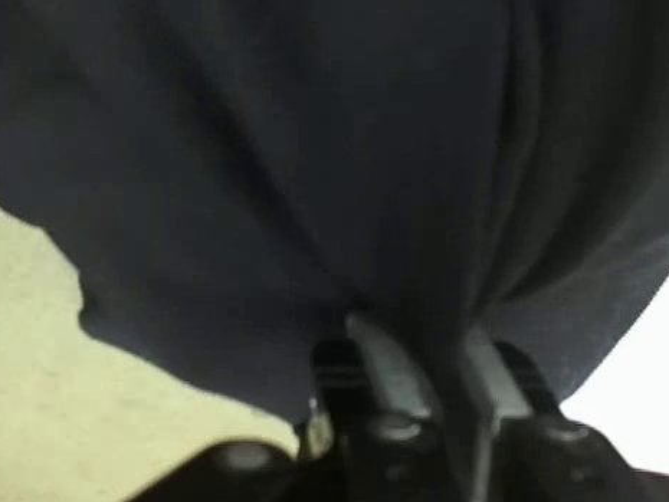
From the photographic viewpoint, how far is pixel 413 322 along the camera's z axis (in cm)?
15.7

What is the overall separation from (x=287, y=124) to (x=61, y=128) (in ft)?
0.12

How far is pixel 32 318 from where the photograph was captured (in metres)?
1.61

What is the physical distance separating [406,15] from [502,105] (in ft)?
0.06

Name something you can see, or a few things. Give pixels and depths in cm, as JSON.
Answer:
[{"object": "shirt", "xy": [217, 35], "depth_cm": 14.8}]

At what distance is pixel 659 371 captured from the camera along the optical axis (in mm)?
549

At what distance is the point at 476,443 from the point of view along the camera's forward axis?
14.2 centimetres

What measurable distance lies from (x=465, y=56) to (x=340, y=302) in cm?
4.2

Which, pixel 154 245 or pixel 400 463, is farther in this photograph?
pixel 154 245

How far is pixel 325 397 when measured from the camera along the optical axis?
143mm

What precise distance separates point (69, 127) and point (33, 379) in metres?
1.60

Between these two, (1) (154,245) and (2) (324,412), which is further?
(1) (154,245)

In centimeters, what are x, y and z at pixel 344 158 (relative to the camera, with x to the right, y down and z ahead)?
(0.1, -1.3, 15.2)

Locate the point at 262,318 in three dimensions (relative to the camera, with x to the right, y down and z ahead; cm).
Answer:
(-1.2, 1.1, 16.8)

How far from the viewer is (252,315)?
0.17 m

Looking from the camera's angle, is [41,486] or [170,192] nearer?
[170,192]

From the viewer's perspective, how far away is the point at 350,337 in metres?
0.16

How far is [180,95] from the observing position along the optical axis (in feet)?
0.51
